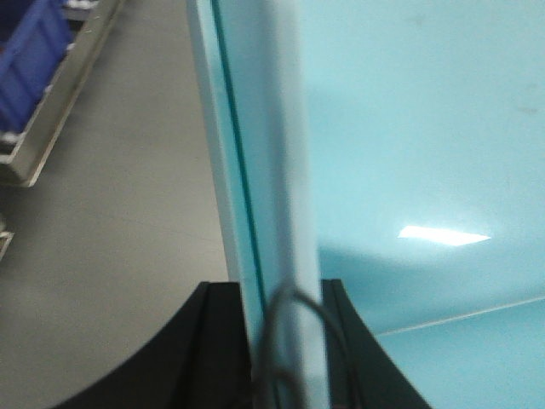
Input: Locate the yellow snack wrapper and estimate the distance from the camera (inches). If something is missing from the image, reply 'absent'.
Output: absent
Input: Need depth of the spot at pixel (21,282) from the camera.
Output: 42.6 inches
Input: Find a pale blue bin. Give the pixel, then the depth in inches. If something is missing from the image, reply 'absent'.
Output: (410,128), 7.0 inches
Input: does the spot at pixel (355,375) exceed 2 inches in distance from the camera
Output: yes
